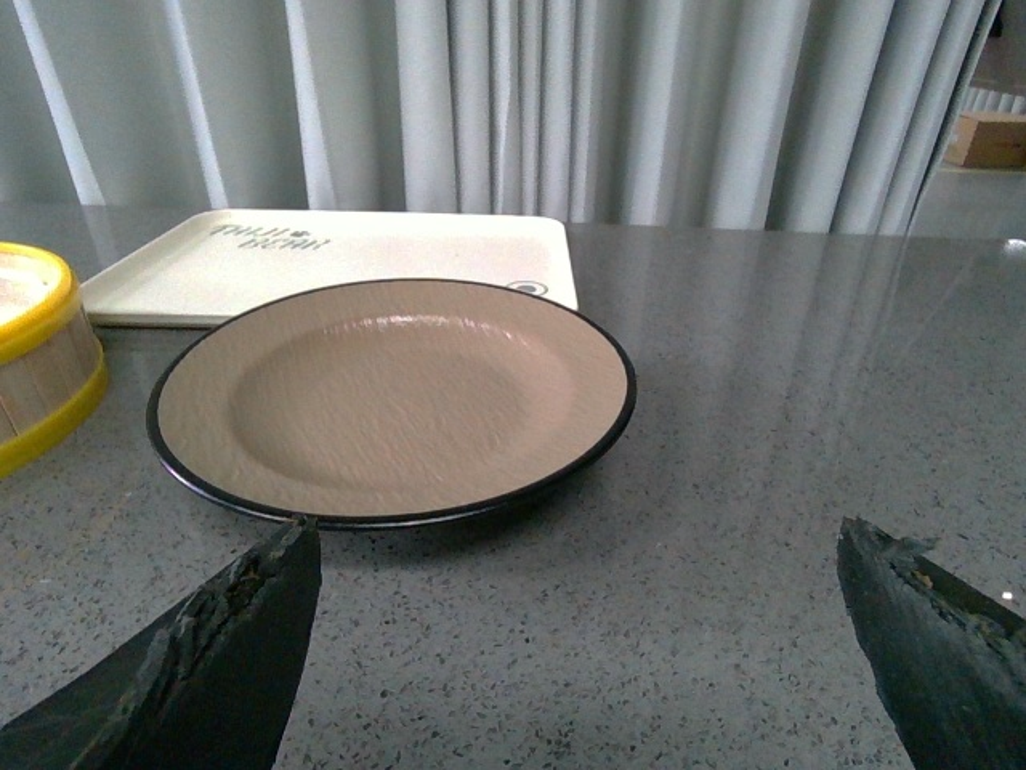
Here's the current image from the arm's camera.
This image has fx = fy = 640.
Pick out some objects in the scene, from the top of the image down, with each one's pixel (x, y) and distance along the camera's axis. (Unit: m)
- white curtain: [754, 114], 0.657 m
- cream rectangular tray: [215, 267], 0.562 m
- yellow and beige container: [52, 361], 0.324 m
- brown oval plate: [403, 401], 0.331 m

